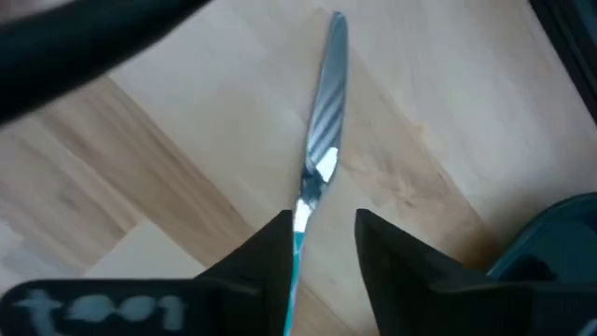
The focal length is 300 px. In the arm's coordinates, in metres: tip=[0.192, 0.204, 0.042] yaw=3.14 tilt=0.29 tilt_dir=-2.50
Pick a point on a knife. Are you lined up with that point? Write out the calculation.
Knife: pixel (319, 140)
Where the gripper would land: (298, 190)
Error right in the image ≈ 0.011 m
Error up in the image ≈ 0.026 m
Image right, in the arm's axes = (cos(yaw), sin(yaw)) = (cos(3.14), sin(3.14)) = (-1.000, 0.002)
Image up, in the arm's axes = (-sin(yaw), cos(yaw)) = (-0.002, -1.000)
Move = error right × image right + error up × image up = 0.011 × (-1.000, 0.002) + 0.026 × (-0.002, -1.000) = (-0.011, -0.026) m
Goal = tip + move = (0.192, 0.204) + (-0.011, -0.026) = (0.181, 0.178) m
Length of the move = √((-0.011)² + (-0.026)²) = 0.028 m
Lined up (within 0.02 m)? 0.028 ≥ 0.02, so no
